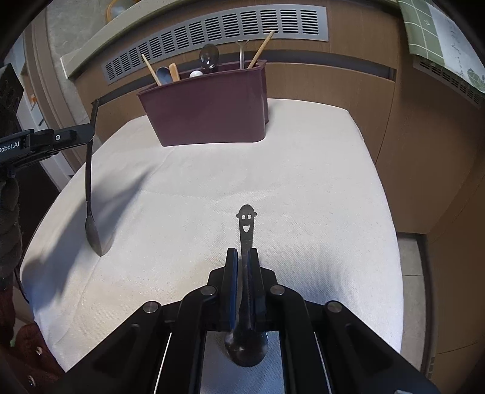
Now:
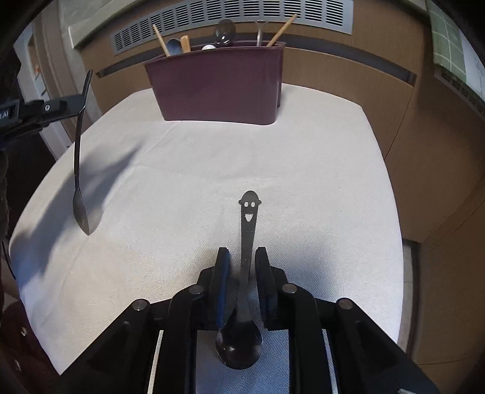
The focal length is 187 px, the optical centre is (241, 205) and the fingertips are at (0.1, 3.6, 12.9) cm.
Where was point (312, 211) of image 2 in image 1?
[304, 216]
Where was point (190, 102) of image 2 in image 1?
[184, 127]
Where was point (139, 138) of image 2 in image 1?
[141, 165]
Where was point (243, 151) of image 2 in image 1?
[237, 168]
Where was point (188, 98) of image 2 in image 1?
[181, 123]
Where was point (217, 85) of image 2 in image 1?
[207, 110]
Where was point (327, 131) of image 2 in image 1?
[314, 140]
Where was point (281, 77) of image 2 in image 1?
[266, 94]
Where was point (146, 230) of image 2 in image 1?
[155, 248]
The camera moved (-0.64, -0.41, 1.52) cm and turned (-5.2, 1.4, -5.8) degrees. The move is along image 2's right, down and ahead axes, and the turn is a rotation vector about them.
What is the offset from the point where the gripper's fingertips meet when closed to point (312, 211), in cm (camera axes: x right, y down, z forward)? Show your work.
Match in image 1: (304, 216)
Lens distortion: small
With the camera's turn undone = (304, 216) rotated by (5.2, -1.4, 5.8) degrees = (298, 205)
Shift in x = 298 - 312 = -14 px
Pixels from centre = 298 - 241 = 57 px
Depth = (focal length × move right - pixels from centre × move ahead) / shift = (187 × (-0.64) - 57 × 1.52) / (-14) = (-119.68 - 86.64) / (-14) = -206.32 / (-14) = 14.7 cm
Right of the camera ≈ 5.9 cm
Down from the camera ≈ 0.4 cm
From the fingertips = (right, down, depth) - fingertips = (5.9, 0.4, 14.7) - (0.1, 3.6, 12.9) = (5.8, -3.2, 1.8) cm
Would closing now pinch that exact spot? no
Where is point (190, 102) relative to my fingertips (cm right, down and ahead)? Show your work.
Match in image 1: (184, 127)
Lens distortion: too large to triangulate
Depth by eye ≈ 21.9 cm
Right of the camera ≈ -7.0 cm
Down from the camera ≈ -14.0 cm
From the fingertips = (right, down, depth) - fingertips = (-7.0, -14.0, 21.9) - (0.1, 3.6, 12.9) = (-7.1, -17.6, 9.0) cm
Would closing now pinch that exact spot? no
